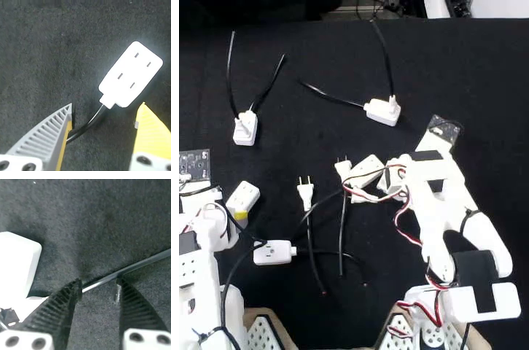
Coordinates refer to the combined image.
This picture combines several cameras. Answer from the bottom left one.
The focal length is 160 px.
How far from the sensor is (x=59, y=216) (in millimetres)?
108

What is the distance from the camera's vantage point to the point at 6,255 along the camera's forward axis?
0.344ft

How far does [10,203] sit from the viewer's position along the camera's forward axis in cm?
11.1

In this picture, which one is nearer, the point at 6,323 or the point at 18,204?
the point at 18,204

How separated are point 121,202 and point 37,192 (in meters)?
0.05

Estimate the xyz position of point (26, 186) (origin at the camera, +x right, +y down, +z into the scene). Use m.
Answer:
(-0.037, -0.050, 0.104)

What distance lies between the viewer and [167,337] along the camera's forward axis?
7.5 centimetres

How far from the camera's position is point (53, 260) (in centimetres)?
12.3

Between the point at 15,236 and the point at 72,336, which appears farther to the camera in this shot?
the point at 72,336

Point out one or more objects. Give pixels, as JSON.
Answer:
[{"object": "black cord", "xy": [152, 259]}]

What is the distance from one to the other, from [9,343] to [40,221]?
0.07m

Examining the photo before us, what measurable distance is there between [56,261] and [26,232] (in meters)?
0.03

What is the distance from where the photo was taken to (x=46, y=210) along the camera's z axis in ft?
0.35

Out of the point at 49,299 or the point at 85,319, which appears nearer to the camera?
the point at 49,299

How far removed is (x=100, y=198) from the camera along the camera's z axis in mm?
99

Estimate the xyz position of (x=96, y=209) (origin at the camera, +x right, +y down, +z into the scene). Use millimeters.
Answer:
(7, -35, 102)

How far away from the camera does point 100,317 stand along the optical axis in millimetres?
137

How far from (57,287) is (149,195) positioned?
0.304ft
